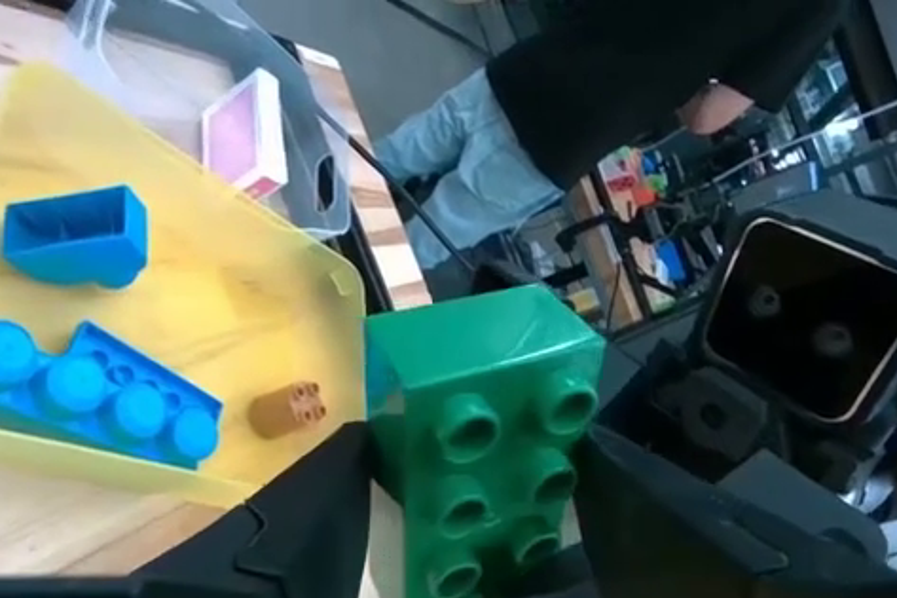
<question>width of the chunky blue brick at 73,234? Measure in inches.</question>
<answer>1.9</answer>
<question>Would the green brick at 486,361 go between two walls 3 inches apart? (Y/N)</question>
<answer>Y.</answer>
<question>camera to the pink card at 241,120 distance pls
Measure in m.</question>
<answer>0.437</answer>
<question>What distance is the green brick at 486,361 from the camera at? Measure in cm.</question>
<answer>8.6</answer>
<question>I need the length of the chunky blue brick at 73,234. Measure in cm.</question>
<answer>6.9</answer>
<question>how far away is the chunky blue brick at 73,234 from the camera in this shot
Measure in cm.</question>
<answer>31.9</answer>
